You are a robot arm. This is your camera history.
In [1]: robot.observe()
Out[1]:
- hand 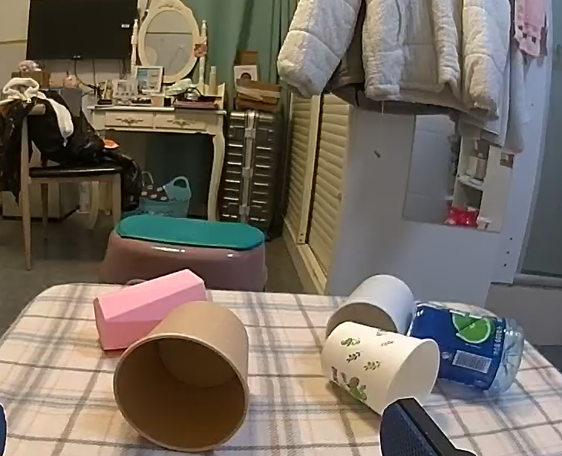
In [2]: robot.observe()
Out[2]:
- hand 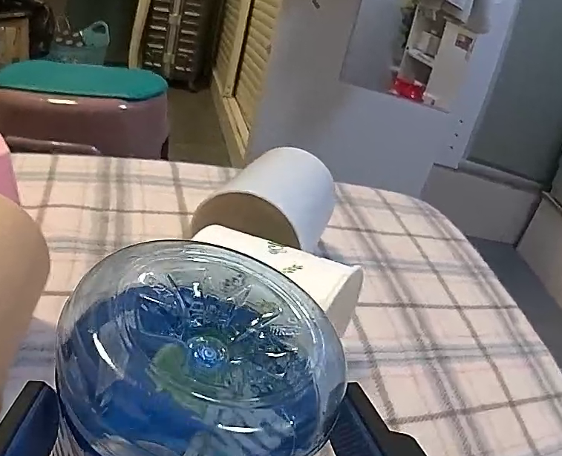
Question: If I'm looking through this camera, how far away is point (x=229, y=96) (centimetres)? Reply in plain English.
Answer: Estimated at 197.7 cm.

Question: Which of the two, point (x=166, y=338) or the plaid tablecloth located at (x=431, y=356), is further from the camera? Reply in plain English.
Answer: The plaid tablecloth located at (x=431, y=356) is further.

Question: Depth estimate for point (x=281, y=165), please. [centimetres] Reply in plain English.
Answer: Point (x=281, y=165) sits about 29.3 cm away.

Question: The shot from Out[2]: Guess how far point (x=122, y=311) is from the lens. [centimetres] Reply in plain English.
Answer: Close to 9.8 cm.

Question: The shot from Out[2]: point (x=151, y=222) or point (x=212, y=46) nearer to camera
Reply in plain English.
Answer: Point (x=151, y=222) is closer.

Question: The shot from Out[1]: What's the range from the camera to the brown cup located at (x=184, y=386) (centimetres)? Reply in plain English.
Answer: Roughly 33.4 cm.

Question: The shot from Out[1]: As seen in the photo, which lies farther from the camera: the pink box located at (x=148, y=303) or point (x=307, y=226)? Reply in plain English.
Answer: Point (x=307, y=226) is the farther one.

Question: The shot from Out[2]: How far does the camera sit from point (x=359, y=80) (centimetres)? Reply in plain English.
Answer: I'd estimate 133.1 cm.

